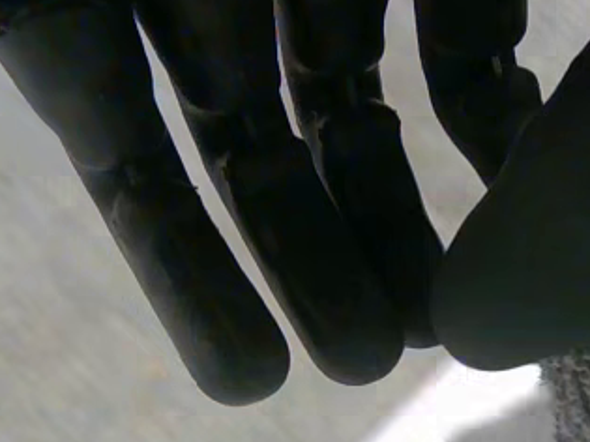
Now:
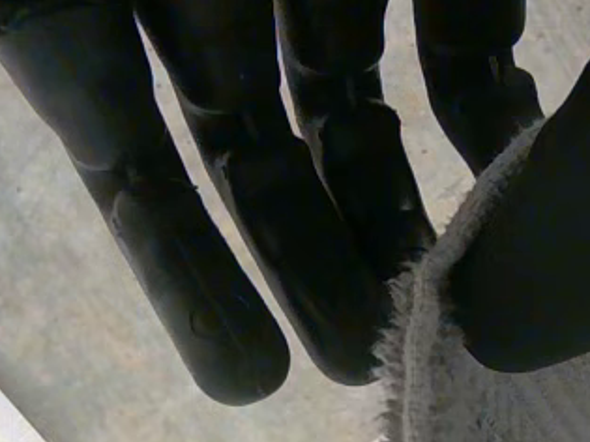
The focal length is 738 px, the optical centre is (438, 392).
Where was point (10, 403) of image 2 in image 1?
out of view
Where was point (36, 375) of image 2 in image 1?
out of view
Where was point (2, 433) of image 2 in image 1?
out of view
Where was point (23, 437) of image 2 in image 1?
out of view
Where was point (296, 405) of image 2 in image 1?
out of view
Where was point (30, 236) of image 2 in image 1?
out of view
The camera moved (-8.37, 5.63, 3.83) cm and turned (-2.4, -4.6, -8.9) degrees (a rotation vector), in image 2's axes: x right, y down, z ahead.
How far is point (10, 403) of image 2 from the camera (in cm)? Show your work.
Same point in image 1: out of view, so can't triangulate
Depth ≈ 62.6 cm
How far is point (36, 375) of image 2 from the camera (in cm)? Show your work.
Same point in image 1: out of view, so can't triangulate
Depth ≈ 63.4 cm
